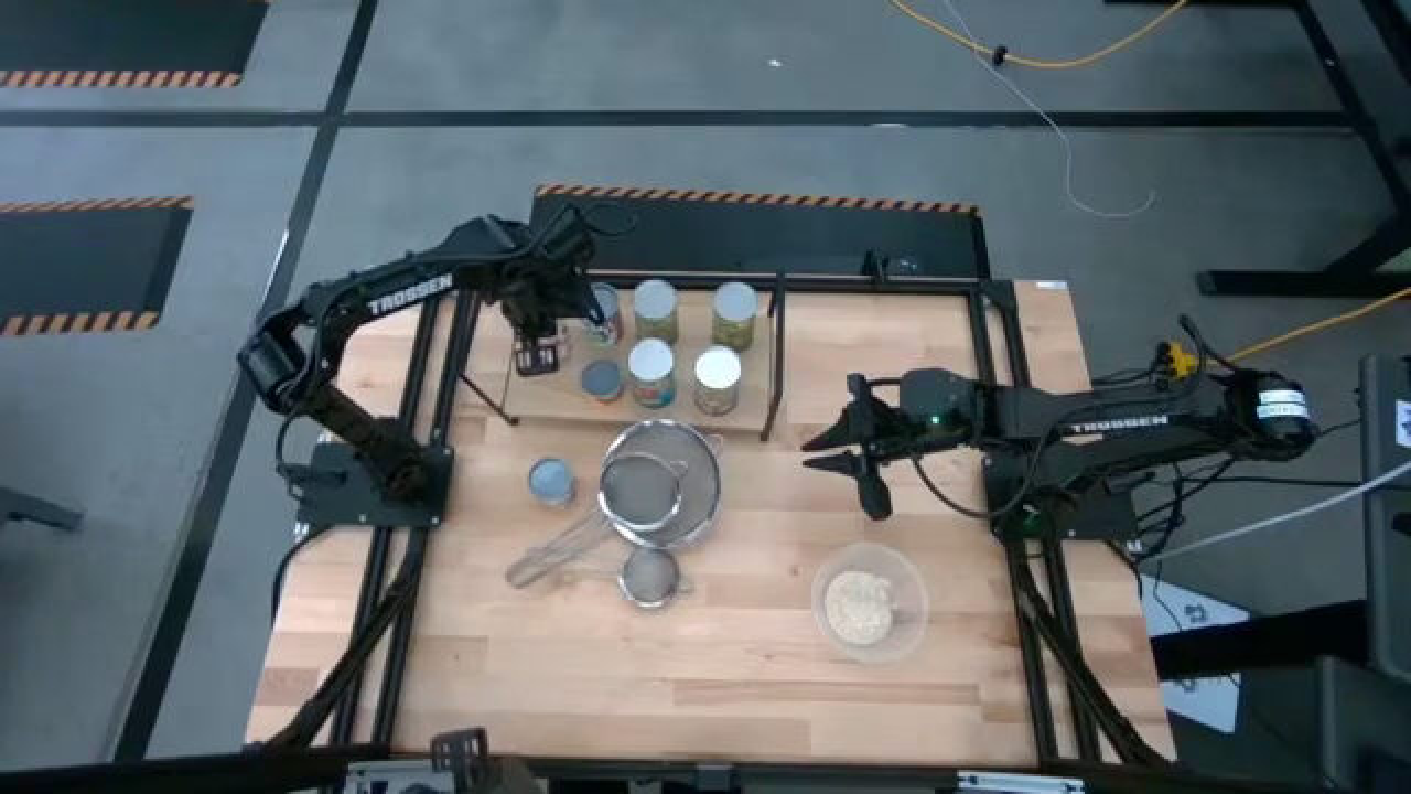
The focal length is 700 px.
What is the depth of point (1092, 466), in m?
0.865
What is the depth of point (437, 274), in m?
0.731
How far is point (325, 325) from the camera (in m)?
0.671
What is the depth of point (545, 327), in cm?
94.5
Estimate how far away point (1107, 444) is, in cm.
85.6
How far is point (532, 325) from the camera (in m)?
0.929
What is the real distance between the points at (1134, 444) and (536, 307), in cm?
74.1
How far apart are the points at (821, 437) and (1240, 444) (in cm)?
43.9
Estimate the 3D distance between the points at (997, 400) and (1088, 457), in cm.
17.6
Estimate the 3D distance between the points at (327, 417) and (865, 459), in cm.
62.2
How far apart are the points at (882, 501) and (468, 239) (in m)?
0.552
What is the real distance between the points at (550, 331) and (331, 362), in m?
0.301
